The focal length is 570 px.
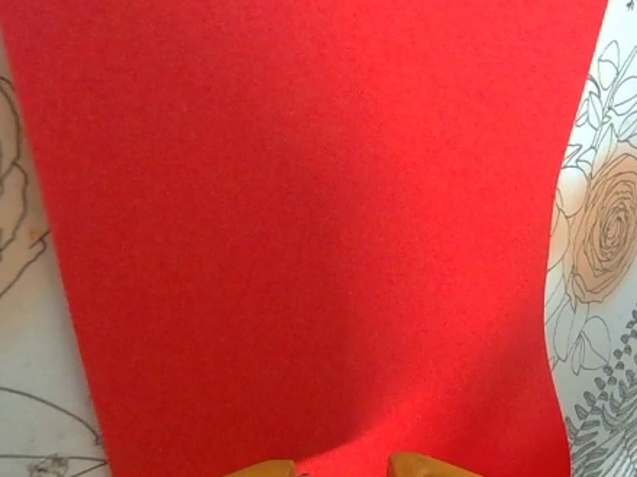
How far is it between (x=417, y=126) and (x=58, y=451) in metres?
0.07

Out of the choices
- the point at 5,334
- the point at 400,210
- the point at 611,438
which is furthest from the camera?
the point at 611,438

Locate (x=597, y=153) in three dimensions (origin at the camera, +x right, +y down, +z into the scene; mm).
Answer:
(62, -19, 127)

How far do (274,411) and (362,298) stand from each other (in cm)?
2.2

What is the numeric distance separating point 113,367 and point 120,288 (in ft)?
0.03

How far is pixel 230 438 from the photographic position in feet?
0.27

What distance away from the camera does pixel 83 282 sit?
0.07 meters

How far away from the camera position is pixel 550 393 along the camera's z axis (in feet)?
0.46

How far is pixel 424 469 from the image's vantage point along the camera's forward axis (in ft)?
0.27

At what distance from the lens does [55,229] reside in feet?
0.20

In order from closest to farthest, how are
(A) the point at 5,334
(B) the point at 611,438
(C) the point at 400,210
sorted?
(A) the point at 5,334, (C) the point at 400,210, (B) the point at 611,438

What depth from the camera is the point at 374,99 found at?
8.3 centimetres

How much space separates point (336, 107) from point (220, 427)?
4.8 centimetres

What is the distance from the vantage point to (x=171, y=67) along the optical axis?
65 mm

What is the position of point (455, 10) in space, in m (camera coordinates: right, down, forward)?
(0.021, -0.035, 0.089)

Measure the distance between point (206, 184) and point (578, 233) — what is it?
0.10 metres

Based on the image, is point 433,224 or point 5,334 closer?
point 5,334

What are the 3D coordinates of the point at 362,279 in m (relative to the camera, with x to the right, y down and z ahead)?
(0.007, 0.007, 0.090)

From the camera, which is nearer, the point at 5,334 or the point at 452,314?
the point at 5,334

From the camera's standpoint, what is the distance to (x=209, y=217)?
7.2 centimetres

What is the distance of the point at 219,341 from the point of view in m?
0.08

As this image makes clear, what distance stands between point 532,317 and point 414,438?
3.9 centimetres
